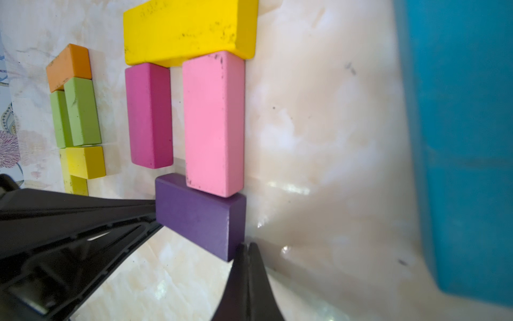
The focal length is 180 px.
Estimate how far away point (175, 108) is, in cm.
12.0
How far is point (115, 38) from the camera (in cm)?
15.2
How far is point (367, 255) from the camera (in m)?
0.071
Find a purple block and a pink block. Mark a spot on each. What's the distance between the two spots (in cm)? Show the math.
Purple block: at (207, 217), depth ≈ 8.8 cm
Pink block: at (212, 72), depth ≈ 8.1 cm
Difference in the image plane ≈ 6.3 cm
Depth difference = 8.8 - 8.1 = 0.7 cm
Straight-line distance = √(difference in the image plane² + depth difference²) = √(6.3² + 0.7²) = 6.3 cm
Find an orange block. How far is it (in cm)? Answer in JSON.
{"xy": [70, 65], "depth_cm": 17.1}
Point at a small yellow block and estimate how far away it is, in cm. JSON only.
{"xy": [86, 163], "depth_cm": 17.6}
